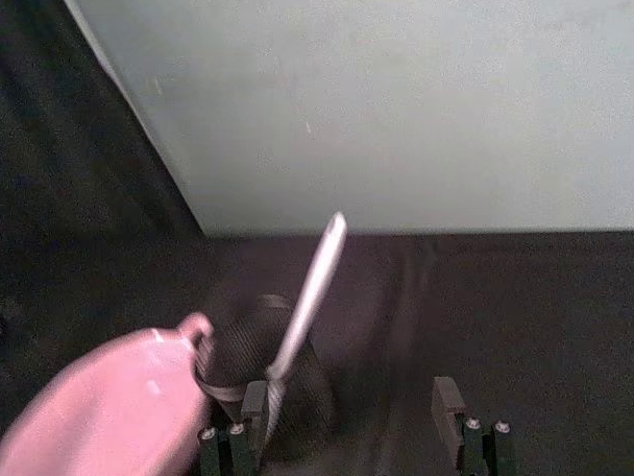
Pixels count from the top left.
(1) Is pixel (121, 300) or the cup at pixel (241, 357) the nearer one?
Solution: the cup at pixel (241, 357)
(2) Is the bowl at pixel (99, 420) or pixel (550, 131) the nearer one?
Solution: the bowl at pixel (99, 420)
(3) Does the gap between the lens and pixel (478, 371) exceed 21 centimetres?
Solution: yes
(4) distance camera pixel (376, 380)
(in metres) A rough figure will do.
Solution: 0.37 metres
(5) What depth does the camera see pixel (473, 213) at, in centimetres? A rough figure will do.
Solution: 82 centimetres
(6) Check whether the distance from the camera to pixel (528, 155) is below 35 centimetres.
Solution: no
